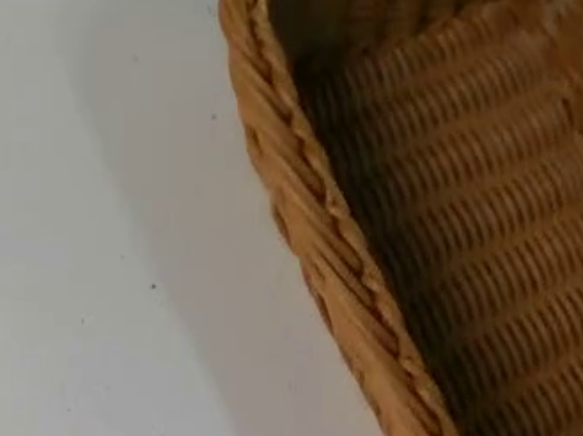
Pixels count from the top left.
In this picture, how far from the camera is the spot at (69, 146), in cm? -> Approx. 35.6 cm
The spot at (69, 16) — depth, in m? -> Approx. 0.371 m
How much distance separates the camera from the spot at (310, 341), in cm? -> Approx. 36.8 cm
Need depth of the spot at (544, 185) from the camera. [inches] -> Approx. 16.3 in
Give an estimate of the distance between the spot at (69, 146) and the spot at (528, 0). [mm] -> Approx. 192 mm
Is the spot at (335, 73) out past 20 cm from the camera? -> Yes
